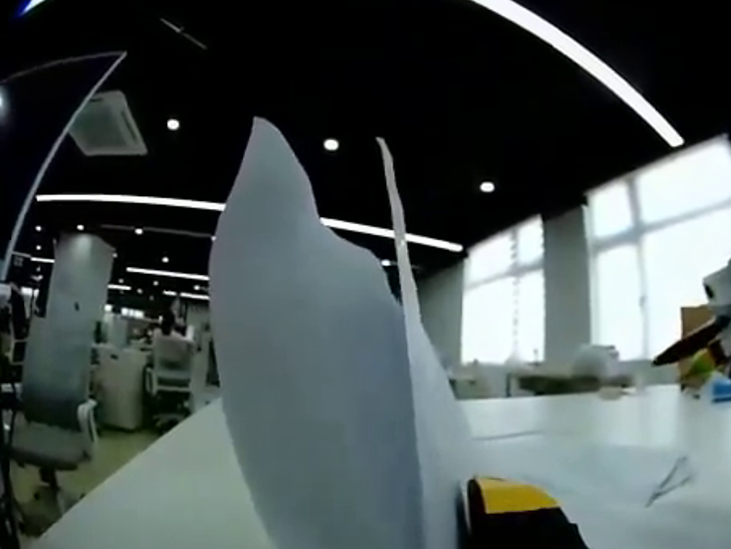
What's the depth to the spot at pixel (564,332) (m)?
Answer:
The estimated depth of the spot at pixel (564,332) from the camera is 2.95 m.
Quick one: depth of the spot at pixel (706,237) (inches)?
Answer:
The z-distance from the camera to the spot at pixel (706,237) is 63 in.
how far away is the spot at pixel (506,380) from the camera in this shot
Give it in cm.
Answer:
The spot at pixel (506,380) is at a depth of 327 cm.
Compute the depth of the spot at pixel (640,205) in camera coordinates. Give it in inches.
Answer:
The distance from the camera to the spot at pixel (640,205) is 90 in.
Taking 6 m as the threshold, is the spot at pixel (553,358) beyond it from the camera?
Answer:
No
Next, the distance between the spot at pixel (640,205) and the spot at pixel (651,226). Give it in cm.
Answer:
distance from the spot at pixel (640,205) to the spot at pixel (651,226) is roughly 26 cm
